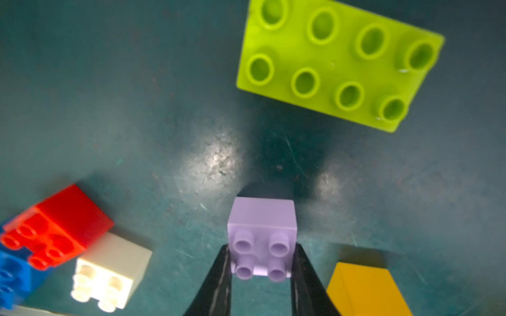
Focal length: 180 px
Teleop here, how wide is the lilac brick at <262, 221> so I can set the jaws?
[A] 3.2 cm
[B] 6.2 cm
[A]
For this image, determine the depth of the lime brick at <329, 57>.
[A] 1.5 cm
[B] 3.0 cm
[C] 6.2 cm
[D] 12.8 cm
[C]
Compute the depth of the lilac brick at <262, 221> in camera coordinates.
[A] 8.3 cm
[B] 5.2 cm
[A]
